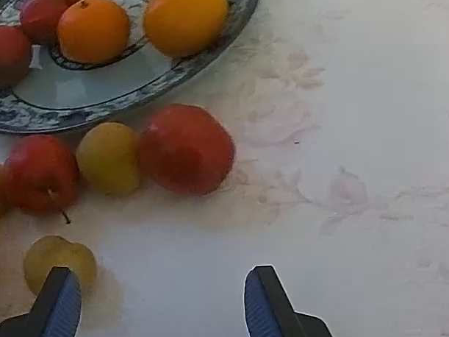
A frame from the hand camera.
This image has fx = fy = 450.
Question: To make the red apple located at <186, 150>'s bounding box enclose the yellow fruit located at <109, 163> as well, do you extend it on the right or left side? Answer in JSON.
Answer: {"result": "left"}

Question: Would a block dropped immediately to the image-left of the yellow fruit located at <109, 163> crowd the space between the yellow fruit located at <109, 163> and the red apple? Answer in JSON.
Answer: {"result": "no"}

